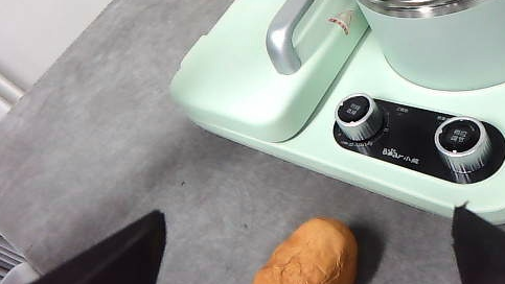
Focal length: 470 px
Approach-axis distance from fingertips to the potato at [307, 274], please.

About 16.4cm.

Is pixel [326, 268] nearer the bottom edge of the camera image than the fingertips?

Yes.

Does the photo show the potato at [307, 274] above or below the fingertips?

Below.

